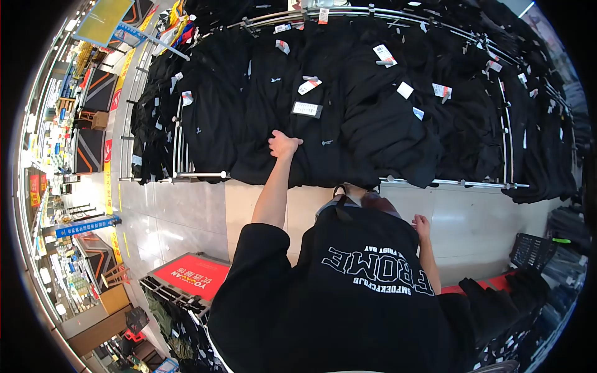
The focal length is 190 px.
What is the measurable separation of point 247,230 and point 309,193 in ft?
3.519

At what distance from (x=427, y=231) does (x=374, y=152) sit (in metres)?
0.340

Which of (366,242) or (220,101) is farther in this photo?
(220,101)

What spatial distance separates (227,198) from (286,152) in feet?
4.006

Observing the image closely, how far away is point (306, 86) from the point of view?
0.619 meters

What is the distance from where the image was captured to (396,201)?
1333 mm

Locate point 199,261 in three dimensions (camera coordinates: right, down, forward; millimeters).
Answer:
(-951, 657, 1425)

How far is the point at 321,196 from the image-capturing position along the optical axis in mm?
1410

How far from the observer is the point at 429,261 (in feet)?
1.484

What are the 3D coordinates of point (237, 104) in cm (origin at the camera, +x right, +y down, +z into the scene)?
(-28.2, -34.0, 69.6)

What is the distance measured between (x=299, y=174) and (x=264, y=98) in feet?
1.125

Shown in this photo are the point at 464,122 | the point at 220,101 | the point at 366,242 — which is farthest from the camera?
the point at 220,101

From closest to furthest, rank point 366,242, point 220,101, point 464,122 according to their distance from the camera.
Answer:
point 366,242 → point 464,122 → point 220,101

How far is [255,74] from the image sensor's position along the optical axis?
2.239 ft

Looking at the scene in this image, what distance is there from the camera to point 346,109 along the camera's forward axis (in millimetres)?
597

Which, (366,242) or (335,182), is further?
(335,182)

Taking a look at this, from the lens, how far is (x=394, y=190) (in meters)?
1.290

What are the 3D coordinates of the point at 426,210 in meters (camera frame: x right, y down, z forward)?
(0.932, 0.173, 1.266)

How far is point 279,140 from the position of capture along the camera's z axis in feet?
1.835

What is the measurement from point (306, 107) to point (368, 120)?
8.65 inches

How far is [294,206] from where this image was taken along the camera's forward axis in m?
1.441

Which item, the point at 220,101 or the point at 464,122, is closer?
the point at 464,122

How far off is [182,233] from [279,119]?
1.695 meters
